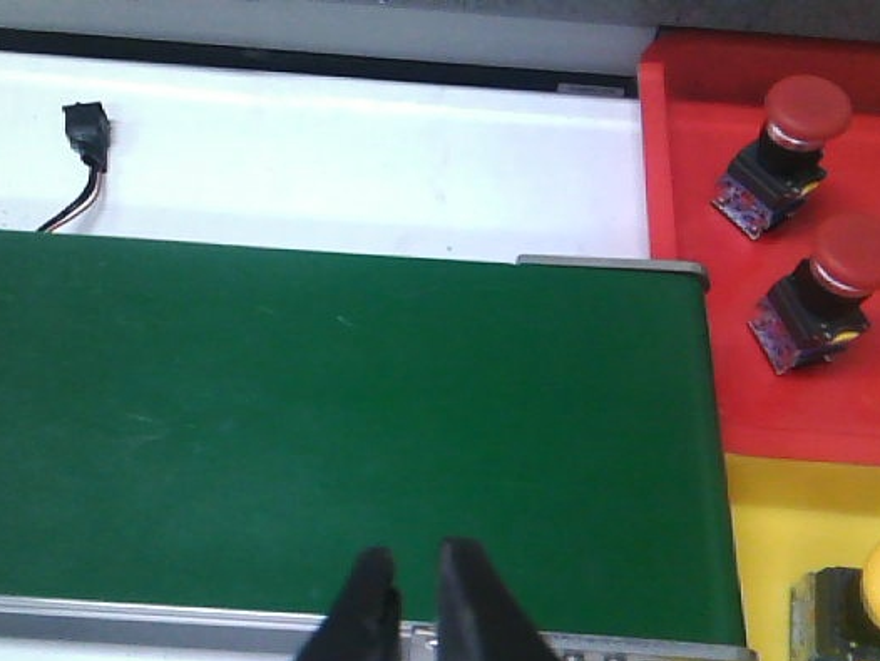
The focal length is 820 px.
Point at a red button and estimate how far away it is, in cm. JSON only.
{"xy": [808, 107], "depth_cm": 36.9}
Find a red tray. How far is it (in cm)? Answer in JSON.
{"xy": [875, 405], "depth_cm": 38.4}
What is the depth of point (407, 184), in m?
0.444
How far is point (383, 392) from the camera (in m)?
0.310
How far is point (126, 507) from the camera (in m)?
0.287
